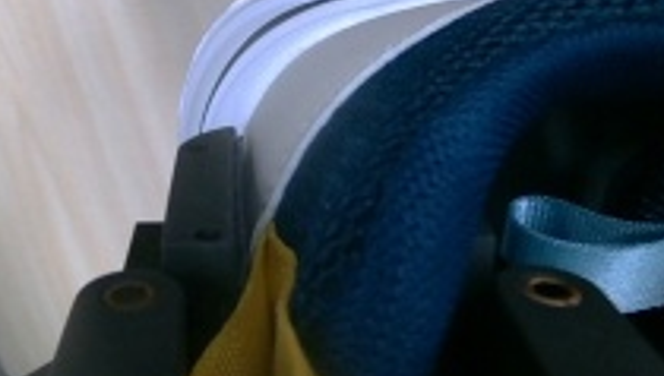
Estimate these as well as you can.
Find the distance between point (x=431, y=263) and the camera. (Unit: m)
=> 0.08 m
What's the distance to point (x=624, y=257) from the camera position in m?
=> 0.09 m
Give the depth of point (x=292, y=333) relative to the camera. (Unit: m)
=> 0.07 m
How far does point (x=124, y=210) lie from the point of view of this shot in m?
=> 0.42 m
